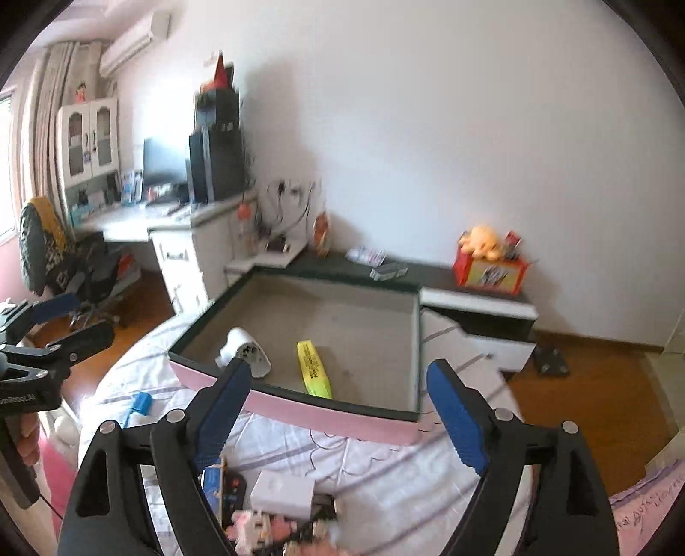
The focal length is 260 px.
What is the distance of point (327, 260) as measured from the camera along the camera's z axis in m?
1.292

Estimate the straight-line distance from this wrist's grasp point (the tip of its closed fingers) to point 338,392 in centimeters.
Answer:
17.2

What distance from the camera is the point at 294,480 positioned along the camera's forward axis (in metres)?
0.181

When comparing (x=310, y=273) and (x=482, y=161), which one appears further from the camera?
(x=482, y=161)

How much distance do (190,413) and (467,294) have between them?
1153mm

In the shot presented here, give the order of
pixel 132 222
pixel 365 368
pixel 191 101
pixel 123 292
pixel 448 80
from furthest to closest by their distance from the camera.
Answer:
pixel 123 292 > pixel 191 101 > pixel 132 222 > pixel 448 80 > pixel 365 368

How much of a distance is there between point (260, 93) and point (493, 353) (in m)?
1.735

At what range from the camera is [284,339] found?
36.0 cm

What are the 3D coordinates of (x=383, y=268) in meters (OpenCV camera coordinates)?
(0.218, -0.114, 1.225)

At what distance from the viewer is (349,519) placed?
0.161 meters

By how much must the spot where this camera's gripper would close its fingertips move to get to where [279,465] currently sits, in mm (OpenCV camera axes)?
(-56, 128, 78)

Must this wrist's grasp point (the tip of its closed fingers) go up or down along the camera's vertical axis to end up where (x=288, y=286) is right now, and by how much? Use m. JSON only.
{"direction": "up", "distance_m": 0.047}

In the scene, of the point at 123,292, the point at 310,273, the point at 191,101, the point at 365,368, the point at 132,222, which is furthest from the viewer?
the point at 123,292

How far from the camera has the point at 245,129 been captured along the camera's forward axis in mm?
1166

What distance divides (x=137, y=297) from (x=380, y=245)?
1.892 meters

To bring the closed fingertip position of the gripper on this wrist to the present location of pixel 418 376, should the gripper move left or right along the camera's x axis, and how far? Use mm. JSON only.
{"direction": "right", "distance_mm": 81}

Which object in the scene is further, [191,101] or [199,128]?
[191,101]

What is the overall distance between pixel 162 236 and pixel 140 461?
47.37 inches

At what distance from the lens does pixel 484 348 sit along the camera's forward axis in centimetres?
103.8

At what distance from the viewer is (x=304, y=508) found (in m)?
0.156

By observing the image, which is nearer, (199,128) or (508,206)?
(199,128)

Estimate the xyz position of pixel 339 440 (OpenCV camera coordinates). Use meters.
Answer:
(0.002, 0.148, 0.235)

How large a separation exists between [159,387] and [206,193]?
1054mm

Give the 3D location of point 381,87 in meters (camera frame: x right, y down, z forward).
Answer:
(0.202, -0.948, 0.932)

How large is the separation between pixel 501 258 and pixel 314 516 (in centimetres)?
120.1

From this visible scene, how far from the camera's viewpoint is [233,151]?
1.103 m

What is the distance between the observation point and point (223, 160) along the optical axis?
3.422 ft
